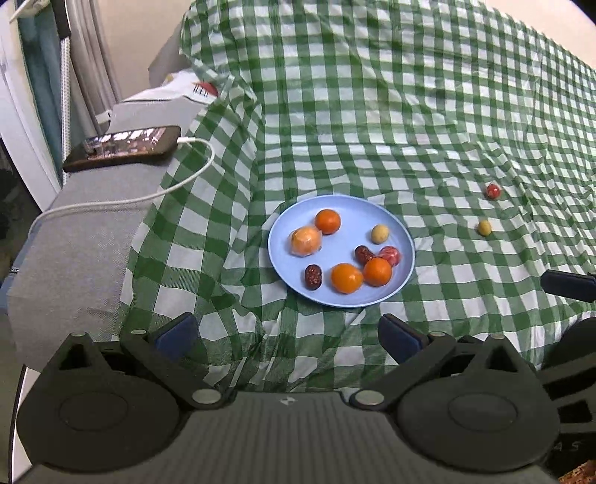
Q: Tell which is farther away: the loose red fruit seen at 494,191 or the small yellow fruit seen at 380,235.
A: the loose red fruit
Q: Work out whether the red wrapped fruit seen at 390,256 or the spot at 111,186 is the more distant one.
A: the red wrapped fruit seen at 390,256
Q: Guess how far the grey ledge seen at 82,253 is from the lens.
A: 19.2cm
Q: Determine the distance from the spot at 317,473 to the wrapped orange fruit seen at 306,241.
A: 32.8cm
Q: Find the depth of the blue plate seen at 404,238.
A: 37.5cm
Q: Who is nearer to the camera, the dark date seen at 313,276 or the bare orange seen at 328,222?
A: the dark date
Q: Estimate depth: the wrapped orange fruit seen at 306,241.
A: 36.1cm
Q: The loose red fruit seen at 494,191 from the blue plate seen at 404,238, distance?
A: 29.5cm
